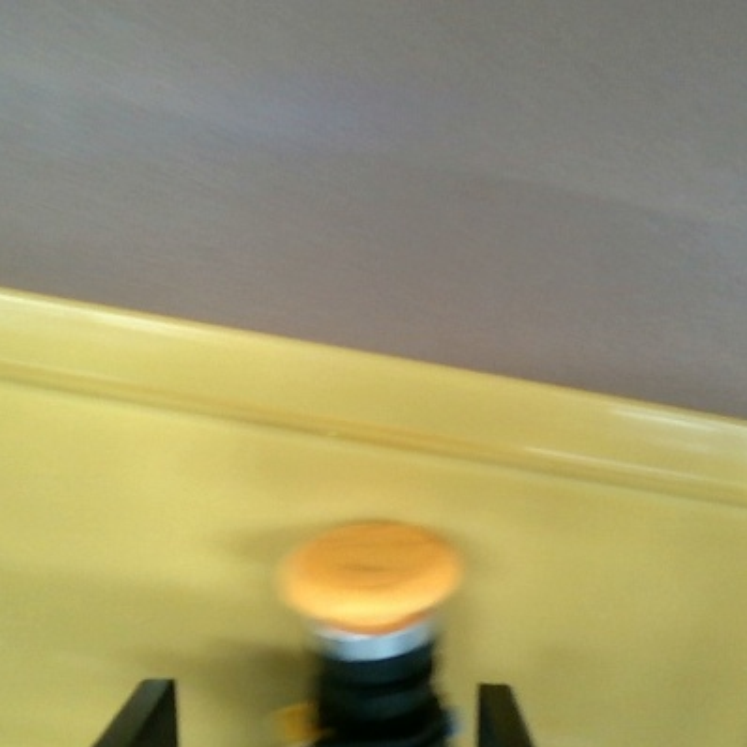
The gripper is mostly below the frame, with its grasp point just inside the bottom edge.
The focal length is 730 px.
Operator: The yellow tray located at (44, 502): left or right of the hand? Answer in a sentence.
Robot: To center on the yellow tray located at (44, 502), the arm must translate left.
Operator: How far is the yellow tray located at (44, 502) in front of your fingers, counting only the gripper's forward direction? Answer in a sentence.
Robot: Looking down the gripper's axis, the fingertips are behind the yellow tray located at (44, 502) by 1.9 cm.
